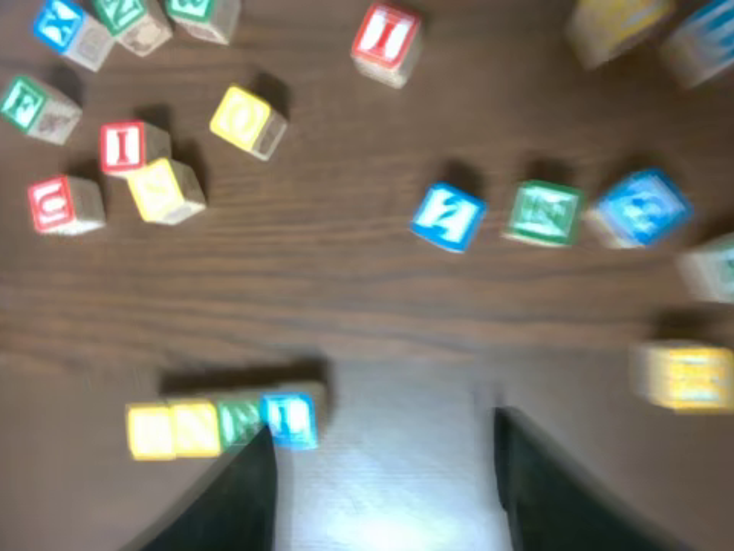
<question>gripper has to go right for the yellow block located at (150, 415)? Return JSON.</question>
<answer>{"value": false}</answer>
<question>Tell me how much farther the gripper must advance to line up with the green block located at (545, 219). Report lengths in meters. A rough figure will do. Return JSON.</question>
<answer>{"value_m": 0.18}</answer>
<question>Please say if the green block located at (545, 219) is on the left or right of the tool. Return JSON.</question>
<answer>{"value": "right"}</answer>
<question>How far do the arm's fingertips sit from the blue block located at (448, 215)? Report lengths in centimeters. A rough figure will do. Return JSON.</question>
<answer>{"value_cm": 19}</answer>
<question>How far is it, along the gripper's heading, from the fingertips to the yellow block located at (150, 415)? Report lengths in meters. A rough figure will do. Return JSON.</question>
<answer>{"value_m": 0.17}</answer>
